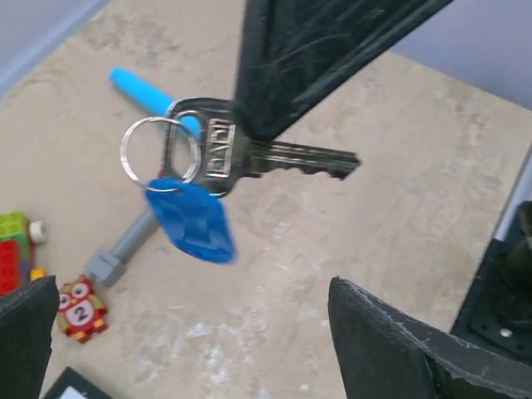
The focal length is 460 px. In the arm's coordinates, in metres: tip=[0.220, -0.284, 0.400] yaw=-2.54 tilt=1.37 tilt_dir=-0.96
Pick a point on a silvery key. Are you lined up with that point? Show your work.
Silvery key: pixel (260, 152)
Where the gripper would land if it went straight down: (192, 288)
Error right in the image ≈ 0.021 m
Error up in the image ≈ 0.020 m
Image right, in the arm's axes = (cos(yaw), sin(yaw)) = (cos(-2.54), sin(-2.54)) = (-0.824, -0.566)
Image up, in the arm's axes = (-sin(yaw), cos(yaw)) = (0.566, -0.824)
Move = error right * image right + error up * image up = 0.021 * (-0.824, -0.566) + 0.020 * (0.566, -0.824) = (-0.006, -0.028) m
Target = tip + move = (0.220, -0.284) + (-0.006, -0.028) = (0.214, -0.312) m
Distance to move = sqrt((-0.006)^2 + (-0.028)^2) = 0.029 m
Lined up (within 0.02 m)? 0.029 >= 0.02, so no
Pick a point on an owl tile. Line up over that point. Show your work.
Owl tile: pixel (79, 308)
Where the gripper would land if it went straight down: (192, 288)
Error right in the image ≈ -0.162 m
Error up in the image ≈ 0.117 m, ignoring height (the point only appears below the landing spot because of the viewpoint)
Image right, in the arm's axes = (cos(yaw), sin(yaw)) = (cos(-2.54), sin(-2.54)) = (-0.824, -0.566)
Image up, in the arm's axes = (-sin(yaw), cos(yaw)) = (0.566, -0.824)
Move = error right * image right + error up * image up = -0.162 * (-0.824, -0.566) + 0.117 * (0.566, -0.824) = (0.200, -0.005) m
Target = tip + move = (0.220, -0.284) + (0.200, -0.005) = (0.420, -0.289) m
Distance to move = sqrt(0.200^2 + (-0.005)^2) = 0.200 m
Lined up already (within 0.02 m)? 0.200 >= 0.02, so no
